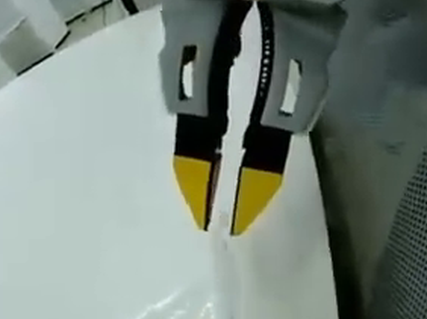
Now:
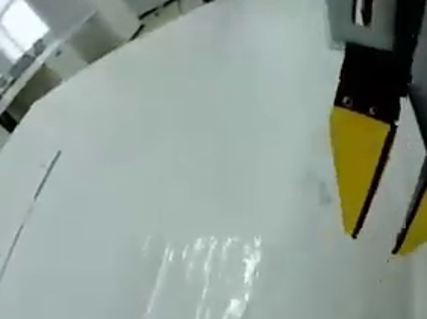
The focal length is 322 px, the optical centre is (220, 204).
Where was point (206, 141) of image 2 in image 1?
[121, 157]
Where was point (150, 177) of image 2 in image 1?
[73, 192]
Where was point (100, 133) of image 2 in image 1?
[27, 150]
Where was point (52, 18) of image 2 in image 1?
out of view
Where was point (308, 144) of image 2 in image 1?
hidden
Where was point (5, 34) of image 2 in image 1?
out of view
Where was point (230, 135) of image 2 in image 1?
[142, 151]
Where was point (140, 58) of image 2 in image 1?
[63, 73]
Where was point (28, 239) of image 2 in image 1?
out of view
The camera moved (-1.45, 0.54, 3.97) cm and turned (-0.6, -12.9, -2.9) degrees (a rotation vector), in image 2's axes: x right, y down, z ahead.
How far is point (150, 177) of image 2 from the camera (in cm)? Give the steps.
Match in image 1: (73, 192)
Lens distortion: too large to triangulate
Estimated depth ≈ 36.0 cm
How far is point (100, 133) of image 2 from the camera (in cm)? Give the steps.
Match in image 1: (27, 150)
Lens distortion: too large to triangulate
Estimated depth ≈ 51.1 cm
